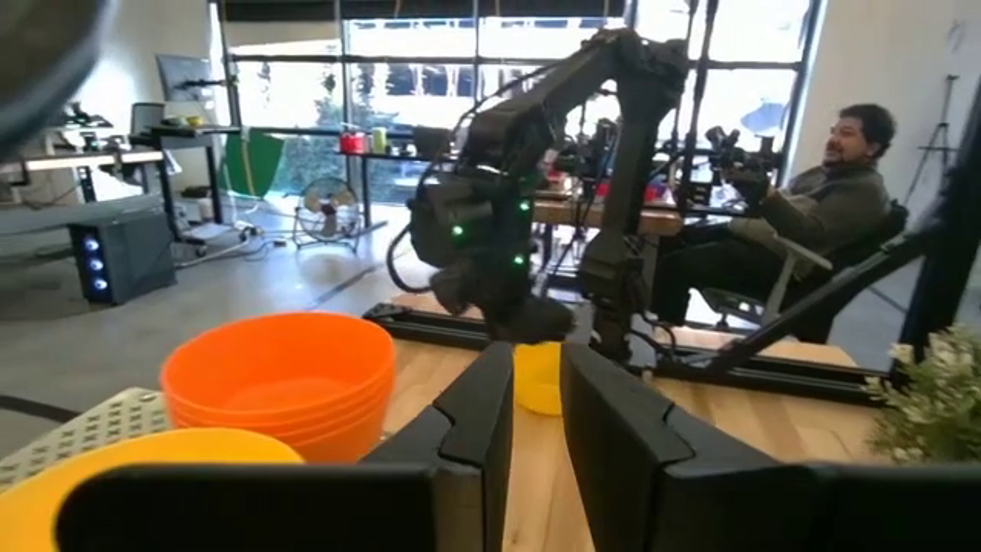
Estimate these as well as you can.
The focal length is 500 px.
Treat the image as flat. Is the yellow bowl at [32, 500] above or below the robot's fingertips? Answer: The yellow bowl at [32, 500] appears below the robot's fingertips in the image.
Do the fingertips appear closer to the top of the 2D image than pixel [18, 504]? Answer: Yes.
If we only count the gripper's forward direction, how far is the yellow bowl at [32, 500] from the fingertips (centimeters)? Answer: Roughly 3.2 centimeters ahead of the tips.
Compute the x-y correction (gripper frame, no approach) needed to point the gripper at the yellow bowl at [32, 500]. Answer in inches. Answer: Go 6.4 inches left and 2.7 inches down.
